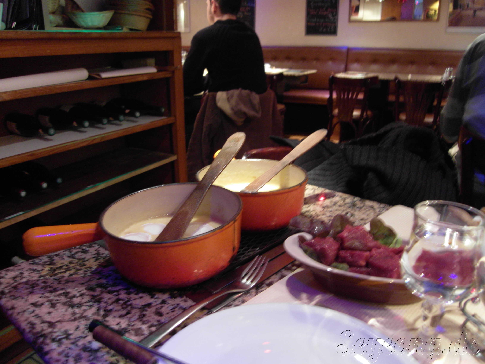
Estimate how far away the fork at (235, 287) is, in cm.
48.5
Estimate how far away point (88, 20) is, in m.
1.671
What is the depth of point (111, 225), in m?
0.509
